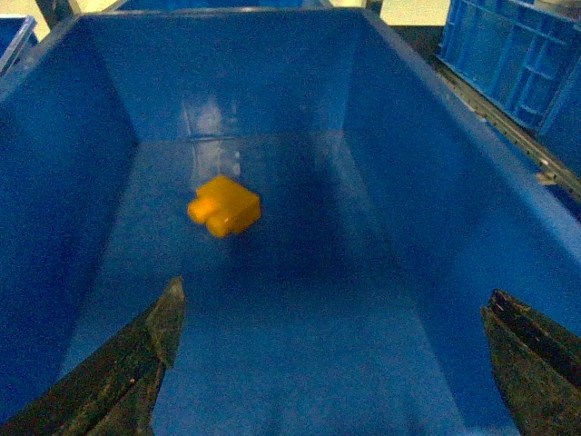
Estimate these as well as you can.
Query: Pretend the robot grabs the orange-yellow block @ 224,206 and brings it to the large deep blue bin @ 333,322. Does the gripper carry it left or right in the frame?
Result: right
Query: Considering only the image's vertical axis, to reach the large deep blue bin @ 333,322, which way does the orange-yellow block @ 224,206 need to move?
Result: down
